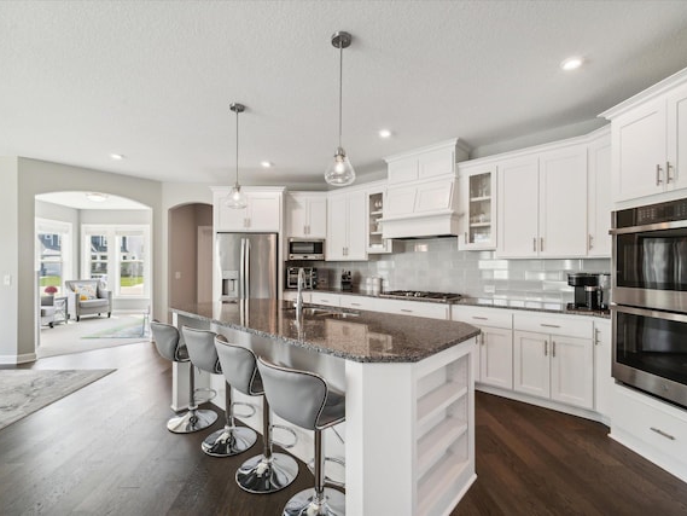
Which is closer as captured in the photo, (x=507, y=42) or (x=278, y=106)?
(x=507, y=42)

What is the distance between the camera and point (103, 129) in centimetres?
340

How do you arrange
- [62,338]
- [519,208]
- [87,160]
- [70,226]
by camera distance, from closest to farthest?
[519,208] < [87,160] < [62,338] < [70,226]

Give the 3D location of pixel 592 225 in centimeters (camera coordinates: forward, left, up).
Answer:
(304, -218, 29)

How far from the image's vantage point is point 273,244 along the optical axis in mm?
5098

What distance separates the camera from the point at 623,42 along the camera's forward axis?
2144 millimetres

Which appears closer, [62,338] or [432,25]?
[432,25]

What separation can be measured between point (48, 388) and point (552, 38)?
5.23 m

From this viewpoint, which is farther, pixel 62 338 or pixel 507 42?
pixel 62 338

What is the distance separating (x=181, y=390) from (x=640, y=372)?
3547mm

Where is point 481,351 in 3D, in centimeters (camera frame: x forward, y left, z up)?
(342, -137, -93)

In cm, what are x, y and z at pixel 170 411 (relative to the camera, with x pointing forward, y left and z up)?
(297, 154, -137)

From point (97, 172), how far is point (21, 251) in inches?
57.6

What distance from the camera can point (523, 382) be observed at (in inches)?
124

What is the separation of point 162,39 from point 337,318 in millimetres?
2097

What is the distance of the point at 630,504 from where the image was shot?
1.89 m

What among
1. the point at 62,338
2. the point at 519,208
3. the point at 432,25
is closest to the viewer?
the point at 432,25

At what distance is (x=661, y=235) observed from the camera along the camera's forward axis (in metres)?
2.21

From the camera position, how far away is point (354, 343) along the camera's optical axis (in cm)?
164

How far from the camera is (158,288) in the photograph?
5.57 m

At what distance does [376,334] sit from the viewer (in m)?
1.88

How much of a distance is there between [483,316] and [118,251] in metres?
8.80

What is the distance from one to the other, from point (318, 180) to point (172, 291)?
325 cm
